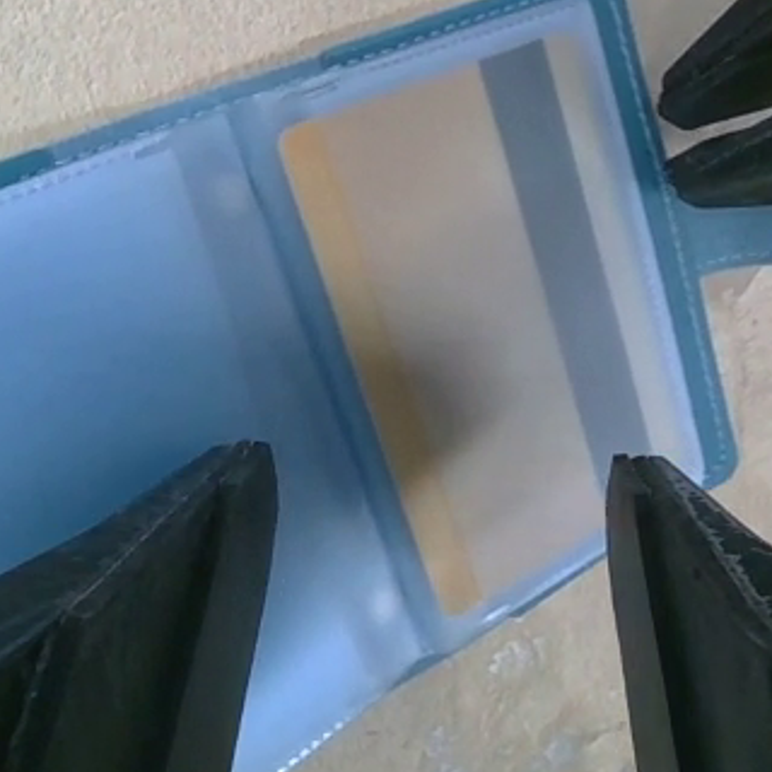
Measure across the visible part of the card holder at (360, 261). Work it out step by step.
Physical size ≈ 10.2 cm
Edge pixels: (183, 102), (383, 694)
Size in pixels = √((383 - 183)² + (694 - 102)²) = 625 px
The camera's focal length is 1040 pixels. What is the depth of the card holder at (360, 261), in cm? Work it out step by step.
Distance = focal length · physical size / size in pixels = 1040 · 10.2 / 625 = 17.0 cm
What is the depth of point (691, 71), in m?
0.168
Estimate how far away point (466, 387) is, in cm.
17.3
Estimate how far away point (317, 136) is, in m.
0.156
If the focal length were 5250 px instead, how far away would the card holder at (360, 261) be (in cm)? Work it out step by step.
Distance = focal length · physical size / size in pixels = 5250 · 10.2 / 625 = 85.7 cm
